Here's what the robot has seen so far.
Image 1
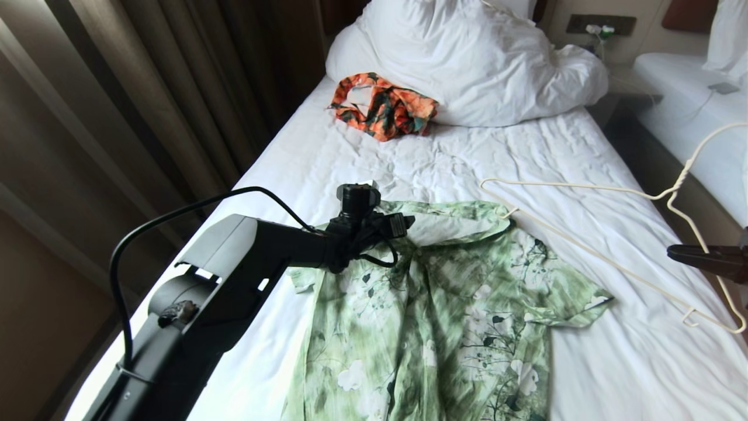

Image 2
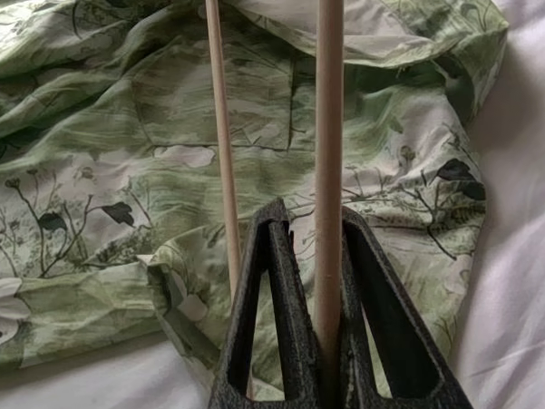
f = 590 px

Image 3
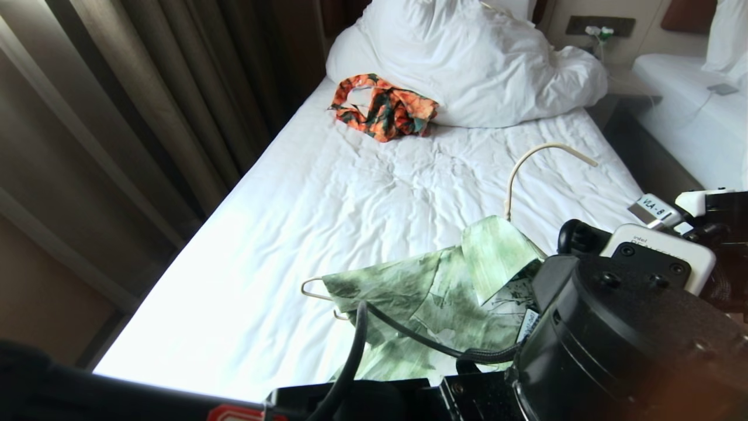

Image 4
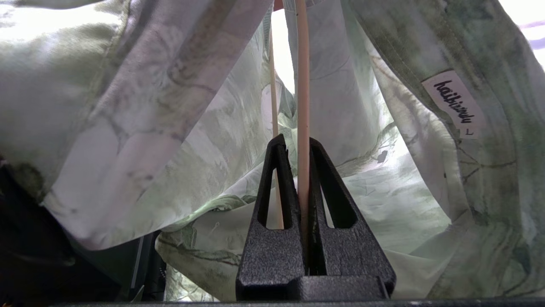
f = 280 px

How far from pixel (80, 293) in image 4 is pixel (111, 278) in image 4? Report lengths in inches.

1.4 inches

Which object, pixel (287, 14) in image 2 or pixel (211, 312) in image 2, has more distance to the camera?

pixel (287, 14) in image 2

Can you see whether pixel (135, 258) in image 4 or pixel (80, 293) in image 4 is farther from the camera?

pixel (135, 258) in image 4

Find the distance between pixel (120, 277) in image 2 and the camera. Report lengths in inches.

13.0 inches

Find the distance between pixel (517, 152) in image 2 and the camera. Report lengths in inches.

14.4 inches

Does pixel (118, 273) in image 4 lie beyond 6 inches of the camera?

yes

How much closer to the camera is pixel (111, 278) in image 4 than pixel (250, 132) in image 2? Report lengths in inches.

3.4 inches

